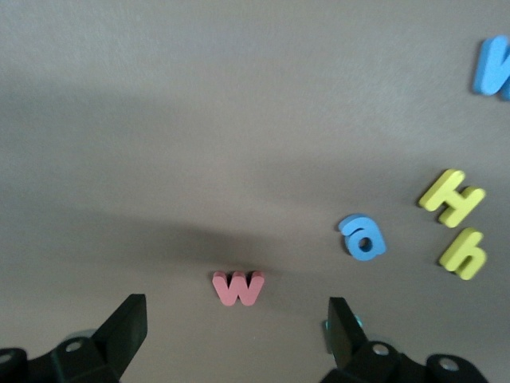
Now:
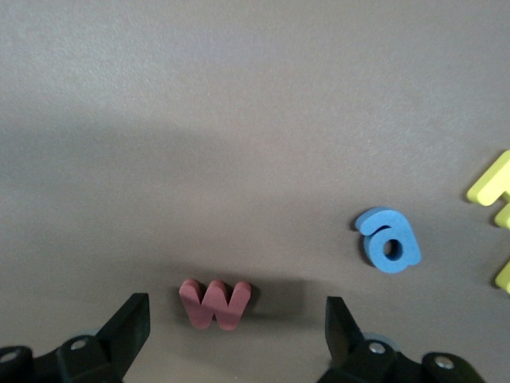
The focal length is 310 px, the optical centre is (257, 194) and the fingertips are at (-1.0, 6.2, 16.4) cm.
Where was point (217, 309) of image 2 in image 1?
[240, 291]
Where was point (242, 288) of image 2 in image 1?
[258, 276]
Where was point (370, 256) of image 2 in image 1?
[349, 249]
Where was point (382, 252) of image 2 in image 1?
[358, 246]
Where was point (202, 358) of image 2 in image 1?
[230, 325]
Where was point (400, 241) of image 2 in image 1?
[371, 238]
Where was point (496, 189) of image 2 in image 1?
[439, 199]
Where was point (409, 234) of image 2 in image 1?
[377, 234]
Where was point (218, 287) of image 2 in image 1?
[240, 276]
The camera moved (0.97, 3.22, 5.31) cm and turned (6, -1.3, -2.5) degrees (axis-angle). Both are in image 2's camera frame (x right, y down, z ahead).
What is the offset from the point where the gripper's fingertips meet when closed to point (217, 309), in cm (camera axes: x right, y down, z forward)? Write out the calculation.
Same point in image 1: (240, 291)
Lens distortion: small
Without the rotation = (240, 291) rotated by (-6, 1.3, 2.5) degrees = (241, 327)
Parallax in x = 241 - 217 = 24 px
Pixels from centre = 241 - 257 = -16 px
Depth = (focal length · move right - pixels from centre · move ahead) / parallax = (310 · 0.97 - (-16) · 5.31) / 24 = (300.7 - (-84.96)) / 24 = 385.66 / 24 = 16.1 cm
Right of the camera = (x - centre x) · depth / focal length = (217 - 257) · 16.1 / 310 = -2.1 cm
Down from the camera = (y - centre y) · depth / focal length = (309 - 194) · 16.1 / 310 = 6.0 cm
Offset = (right, down, depth) - fingertips = (-2.1, 6.0, 16.1) - (-1.0, 6.2, 16.4) = (-1.1, -0.2, -0.3) cm
Between the fingers? yes
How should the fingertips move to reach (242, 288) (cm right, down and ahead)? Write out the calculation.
Same point in image 1: (258, 276)
Lens distortion: small
Without the rotation = (258, 276) rotated by (-6, 1.3, 2.5) degrees = (261, 312)
Parallax in y = 312 - 288 = 24 px
Pixels from centre = 312 - 194 = 118 px
Depth = (focal length · move down - pixels from centre · move ahead) / parallax = (310 · 3.22 - 118 · 5.31) / 24 = (998.2 - 626.58) / 24 = 371.62 / 24 = 15.5 cm
Right of the camera = (x - centre x) · depth / focal length = (242 - 257) · 15.5 / 310 = -0.8 cm
Down from the camera = (y - centre y) · depth / focal length = (288 - 194) · 15.5 / 310 = 4.7 cm
Offset = (right, down, depth) - fingertips = (-0.8, 4.7, 15.5) - (-1.0, 6.2, 16.4) = (0.2, -1.5, -0.9) cm
Between the fingers? maybe
